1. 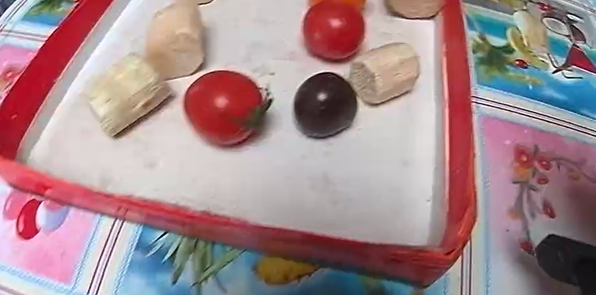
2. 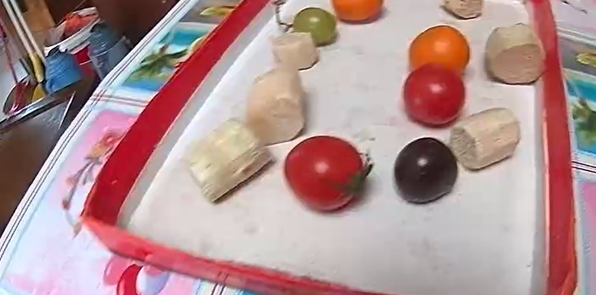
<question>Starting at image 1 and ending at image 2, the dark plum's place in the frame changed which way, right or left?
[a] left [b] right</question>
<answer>b</answer>
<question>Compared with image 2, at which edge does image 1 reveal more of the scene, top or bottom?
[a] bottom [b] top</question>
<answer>a</answer>
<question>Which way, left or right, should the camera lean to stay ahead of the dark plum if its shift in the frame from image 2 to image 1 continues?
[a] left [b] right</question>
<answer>a</answer>
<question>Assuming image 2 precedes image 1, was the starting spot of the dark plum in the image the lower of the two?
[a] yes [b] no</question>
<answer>a</answer>
